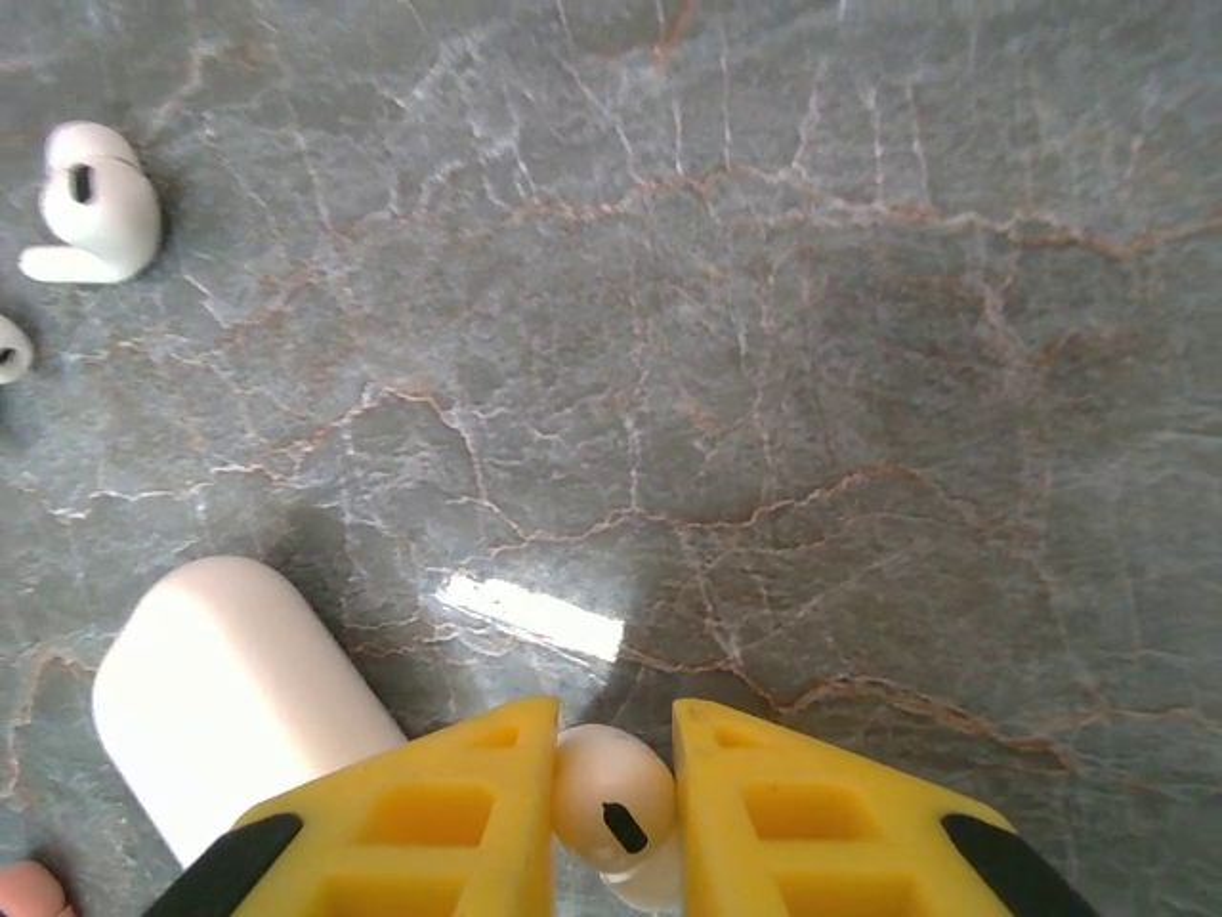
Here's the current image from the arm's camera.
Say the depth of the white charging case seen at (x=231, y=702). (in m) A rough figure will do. Looks like 0.10 m.
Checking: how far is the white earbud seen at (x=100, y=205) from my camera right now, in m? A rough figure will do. Roughly 0.11 m.
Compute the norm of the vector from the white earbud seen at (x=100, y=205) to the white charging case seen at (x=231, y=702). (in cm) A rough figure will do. Looks like 8 cm.
